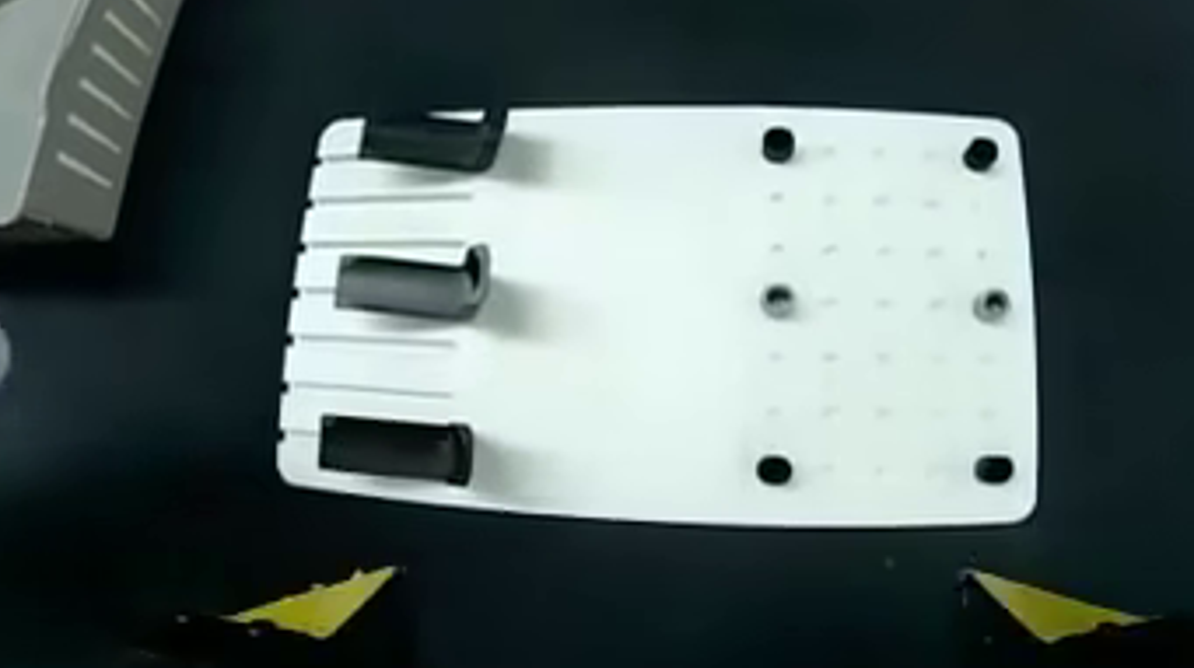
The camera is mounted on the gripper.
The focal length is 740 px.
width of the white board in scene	16 cm
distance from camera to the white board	27 cm
